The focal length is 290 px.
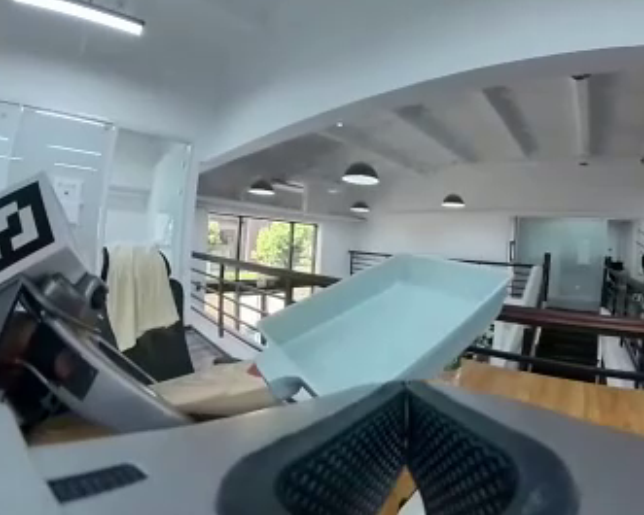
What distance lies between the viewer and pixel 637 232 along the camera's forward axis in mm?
3551

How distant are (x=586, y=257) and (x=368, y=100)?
5742mm

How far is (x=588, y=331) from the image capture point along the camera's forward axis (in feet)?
2.68

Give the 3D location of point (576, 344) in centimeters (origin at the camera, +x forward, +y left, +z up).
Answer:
(380.3, -433.2, -169.5)

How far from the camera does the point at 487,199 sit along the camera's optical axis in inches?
220.81

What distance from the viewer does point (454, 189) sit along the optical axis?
6.12 metres

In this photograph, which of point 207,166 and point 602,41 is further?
point 207,166

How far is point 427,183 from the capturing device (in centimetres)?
663.1

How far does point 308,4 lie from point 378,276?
10.045 feet

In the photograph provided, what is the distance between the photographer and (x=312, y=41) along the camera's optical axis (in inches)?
85.02

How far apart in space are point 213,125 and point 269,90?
1.30 metres

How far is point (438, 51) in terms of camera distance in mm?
1267

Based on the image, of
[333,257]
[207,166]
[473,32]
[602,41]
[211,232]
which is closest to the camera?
[602,41]

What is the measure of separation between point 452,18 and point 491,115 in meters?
3.45

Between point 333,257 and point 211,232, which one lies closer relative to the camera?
point 211,232

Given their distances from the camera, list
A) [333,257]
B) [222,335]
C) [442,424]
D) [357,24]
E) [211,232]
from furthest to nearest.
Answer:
1. [333,257]
2. [211,232]
3. [222,335]
4. [357,24]
5. [442,424]

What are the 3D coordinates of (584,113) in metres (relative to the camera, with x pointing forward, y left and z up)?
(2.819, -3.698, 2.129)

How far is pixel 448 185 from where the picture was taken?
6237 mm

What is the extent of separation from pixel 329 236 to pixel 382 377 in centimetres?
699.7

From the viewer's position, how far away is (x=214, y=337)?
321.6cm

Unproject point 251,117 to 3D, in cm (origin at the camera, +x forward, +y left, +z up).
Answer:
(277.0, 73.6, 133.9)

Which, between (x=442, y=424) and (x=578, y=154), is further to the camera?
(x=578, y=154)

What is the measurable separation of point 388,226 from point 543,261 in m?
3.84
